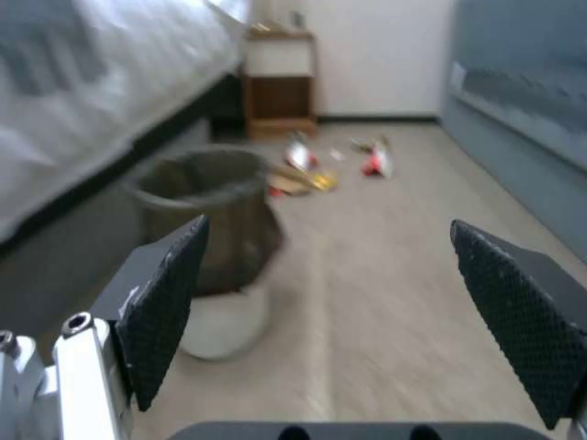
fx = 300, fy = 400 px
please estimate depth for the surface at column 489, row 183
I need it in m. Digits only.
Answer: 1.153
Report the depth value at the surface at column 101, row 131. I need it in m. Digits only.
Answer: 0.601
What's the depth to the surface at column 82, row 214 in m? Digits only.
Answer: 0.669
What's the distance from my viewpoint to the surface at column 288, row 293 in m? Digits only.
Answer: 0.688
From the camera's point of view, is the surface at column 372, row 60 or the surface at column 337, row 277 farther away?
Answer: surface at column 372, row 60
The surface at column 386, row 30 — depth in m? Digits only.
Answer: 1.682
